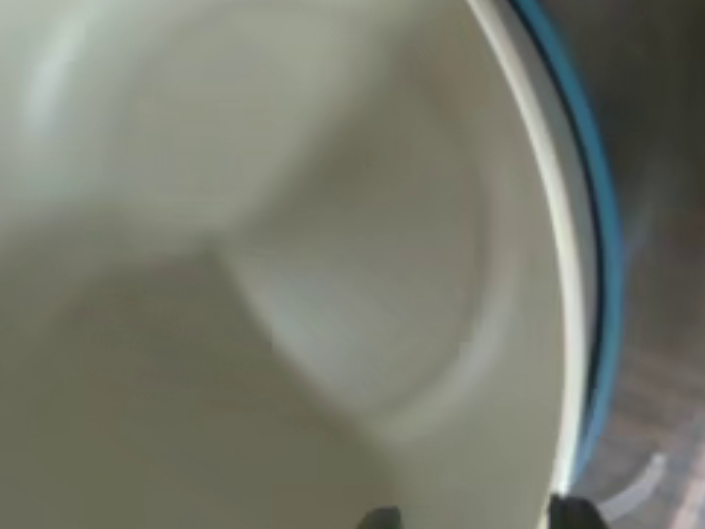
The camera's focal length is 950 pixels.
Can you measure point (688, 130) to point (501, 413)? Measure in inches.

about 2.9 inches

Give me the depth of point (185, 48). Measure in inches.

about 8.2 inches

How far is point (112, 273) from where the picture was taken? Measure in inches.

about 8.8 inches

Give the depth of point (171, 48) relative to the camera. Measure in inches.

about 8.2 inches

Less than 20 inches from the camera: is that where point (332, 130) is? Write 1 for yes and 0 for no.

1

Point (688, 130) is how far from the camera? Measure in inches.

about 7.8 inches

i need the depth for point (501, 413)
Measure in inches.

about 7.9 inches

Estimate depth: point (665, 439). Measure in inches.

about 8.8 inches

